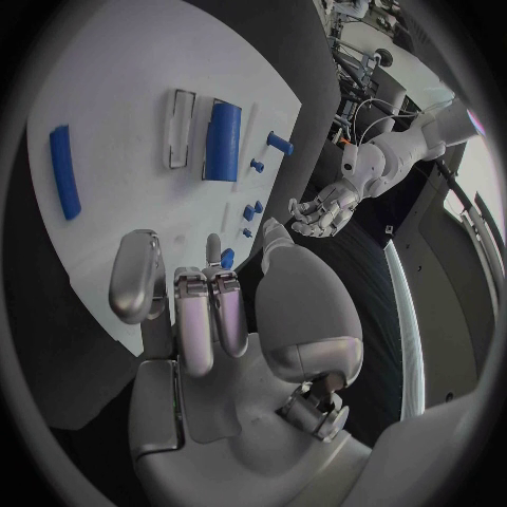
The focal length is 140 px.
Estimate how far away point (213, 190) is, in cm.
18.4
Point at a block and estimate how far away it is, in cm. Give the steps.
Position in the image: (224, 139)
Edges: (219, 179), (225, 101)
Span in the image = √((225 - 219)² + (179 - 101)²) = 78 px
True span ≈ 5.9 cm
Distance = focal length × true span / span in the image = 140 × 5.9 / 78 = 10.6 cm
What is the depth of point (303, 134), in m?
0.332
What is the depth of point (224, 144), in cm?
11.4
